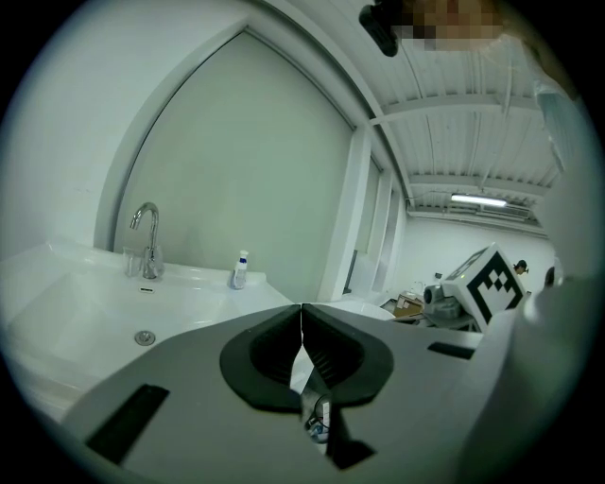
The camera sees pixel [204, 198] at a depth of 61 cm.
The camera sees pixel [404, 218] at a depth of 285 cm.
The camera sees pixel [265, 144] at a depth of 76 cm.
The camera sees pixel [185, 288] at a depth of 41 cm.
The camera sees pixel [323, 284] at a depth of 132 cm.
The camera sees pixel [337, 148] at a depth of 123 cm.
